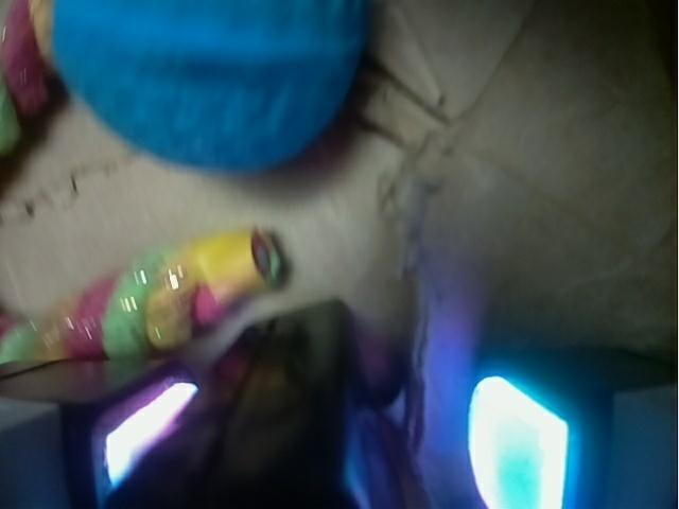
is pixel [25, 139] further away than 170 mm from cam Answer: No.
